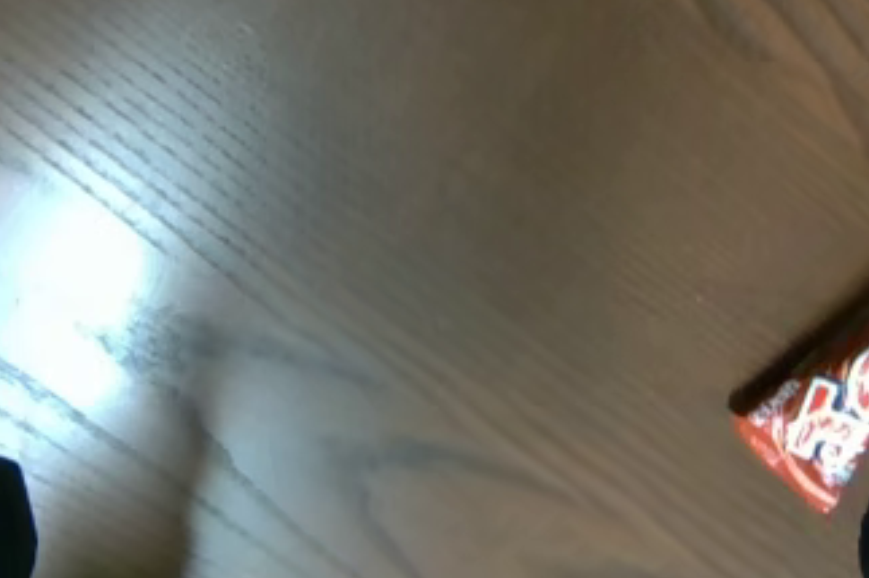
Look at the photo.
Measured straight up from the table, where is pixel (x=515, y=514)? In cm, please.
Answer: Approximately 0.0 cm.
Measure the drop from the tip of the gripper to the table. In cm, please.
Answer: Approximately 22.6 cm.
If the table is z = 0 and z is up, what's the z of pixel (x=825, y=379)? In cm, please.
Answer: Approximately 2.6 cm.
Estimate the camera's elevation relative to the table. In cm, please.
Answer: Approximately 30.6 cm.
